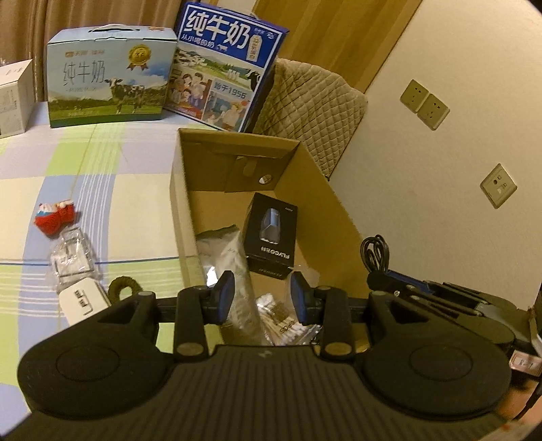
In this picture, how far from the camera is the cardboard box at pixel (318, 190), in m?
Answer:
About 0.389 m.
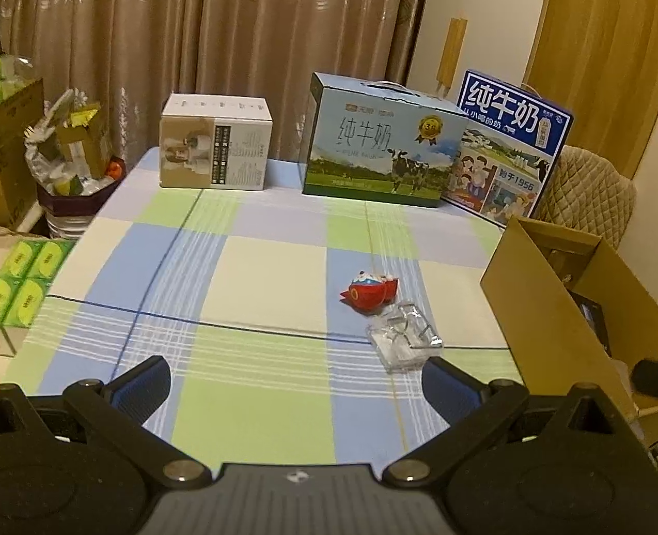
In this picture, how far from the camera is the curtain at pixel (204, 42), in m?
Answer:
About 1.205 m.
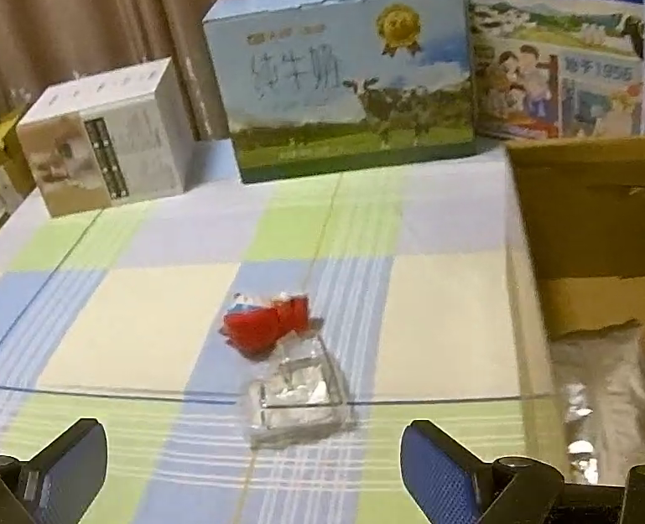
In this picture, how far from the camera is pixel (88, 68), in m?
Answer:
About 1.623 m.
